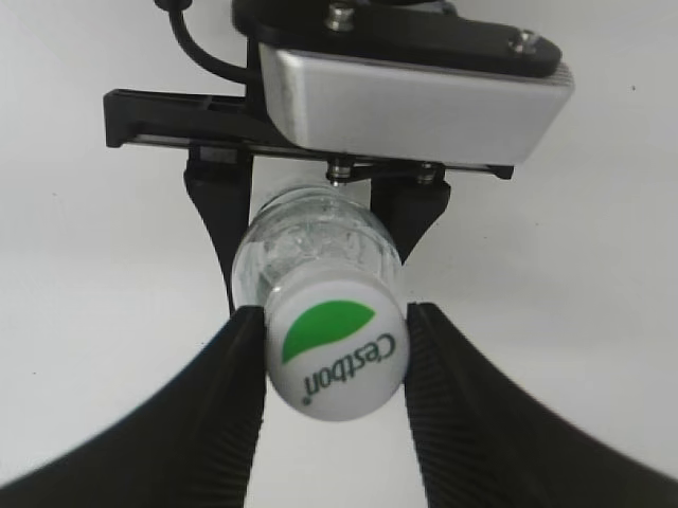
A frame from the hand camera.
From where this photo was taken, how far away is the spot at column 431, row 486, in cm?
Close to 10.0 centimetres.
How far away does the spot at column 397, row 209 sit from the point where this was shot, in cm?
That's 21.2 centimetres.
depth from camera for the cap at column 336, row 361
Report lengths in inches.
The camera is 4.3 inches from the cap at column 336, row 361.
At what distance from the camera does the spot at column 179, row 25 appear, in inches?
About 8.0 inches.
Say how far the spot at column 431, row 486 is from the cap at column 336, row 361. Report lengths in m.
roughly 0.030 metres
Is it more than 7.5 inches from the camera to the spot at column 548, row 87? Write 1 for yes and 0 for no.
0
